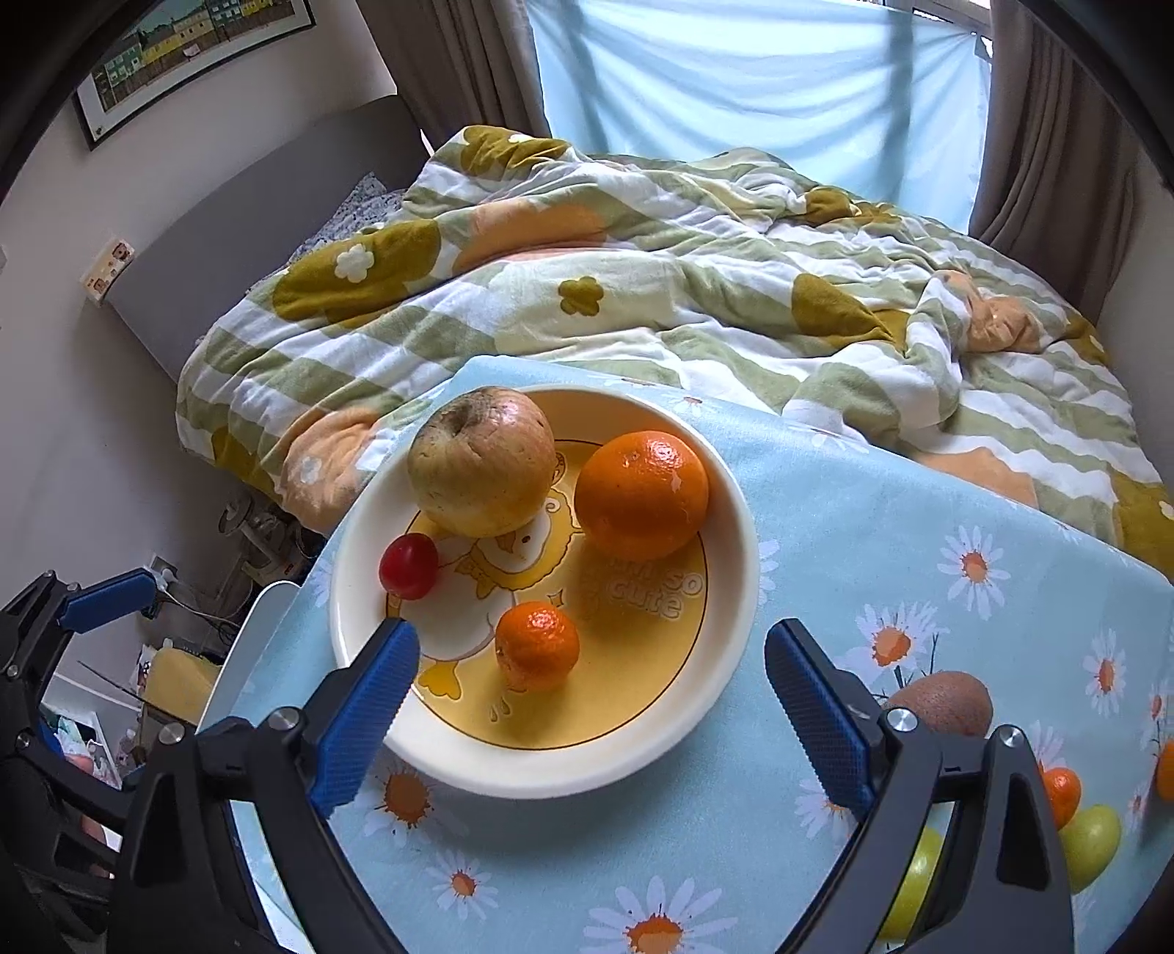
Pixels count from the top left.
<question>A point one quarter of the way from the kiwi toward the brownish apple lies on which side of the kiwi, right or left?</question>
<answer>left</answer>
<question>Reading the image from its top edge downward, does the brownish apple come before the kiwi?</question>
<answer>yes</answer>
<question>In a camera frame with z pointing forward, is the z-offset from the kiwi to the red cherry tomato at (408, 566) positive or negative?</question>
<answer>positive</answer>
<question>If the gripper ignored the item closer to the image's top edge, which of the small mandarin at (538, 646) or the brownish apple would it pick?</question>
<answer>the small mandarin</answer>
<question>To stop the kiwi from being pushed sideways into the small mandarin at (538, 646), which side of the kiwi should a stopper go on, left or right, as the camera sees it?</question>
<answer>left</answer>
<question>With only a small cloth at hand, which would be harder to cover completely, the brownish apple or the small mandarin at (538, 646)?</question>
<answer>the brownish apple</answer>
